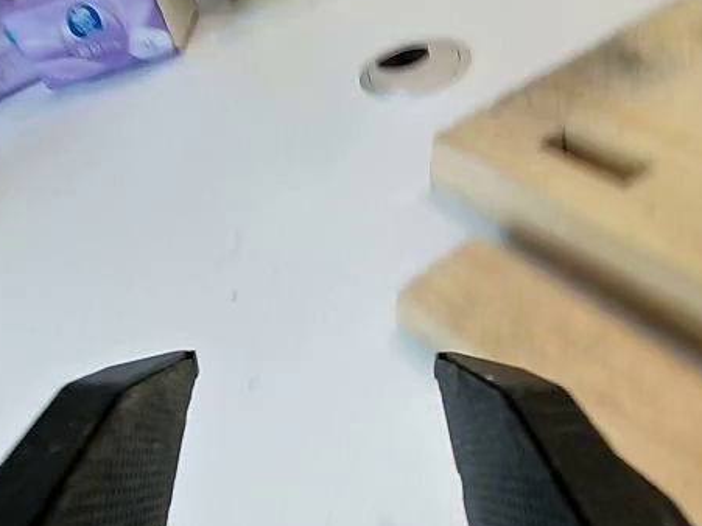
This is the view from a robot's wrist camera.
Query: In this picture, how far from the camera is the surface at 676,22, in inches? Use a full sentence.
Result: The camera is separated from the surface at 676,22 by 8.2in.
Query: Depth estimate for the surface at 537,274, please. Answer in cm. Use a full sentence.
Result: Relative to the camera, the surface at 537,274 sits at a depth of 14.5cm.
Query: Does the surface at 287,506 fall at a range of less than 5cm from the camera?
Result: no
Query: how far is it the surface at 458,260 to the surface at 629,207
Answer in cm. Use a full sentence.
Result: The direct distance between the surface at 458,260 and the surface at 629,207 works out to 4.9cm.
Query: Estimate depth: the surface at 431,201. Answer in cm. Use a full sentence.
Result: Measured from the camera, the surface at 431,201 is 20.1cm away.
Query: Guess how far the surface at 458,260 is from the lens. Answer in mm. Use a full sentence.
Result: In this image, the depth of the surface at 458,260 is roughly 153mm.
